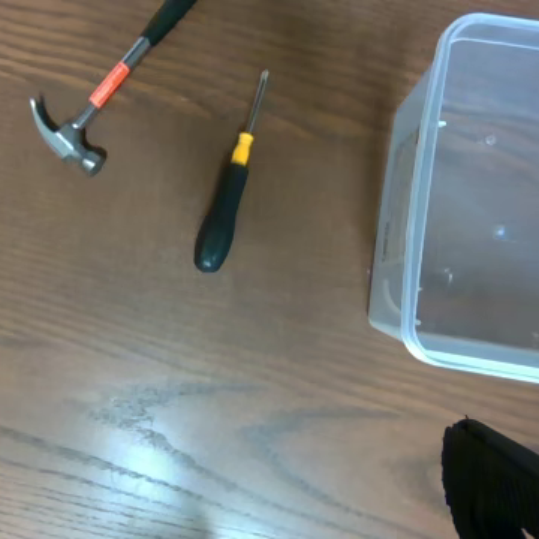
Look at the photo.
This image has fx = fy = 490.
* **the hammer at [63, 135] forward offset from the fingertips along the approach axis:** 278 millimetres
* **fingertip-to-container at [529, 268] distance:** 335 millimetres
* **the hammer at [63, 135] left-right offset from the gripper axis:** Left 103 millimetres
* **the screwdriver at [216, 234] forward offset from the fingertips along the approach axis:** 239 millimetres
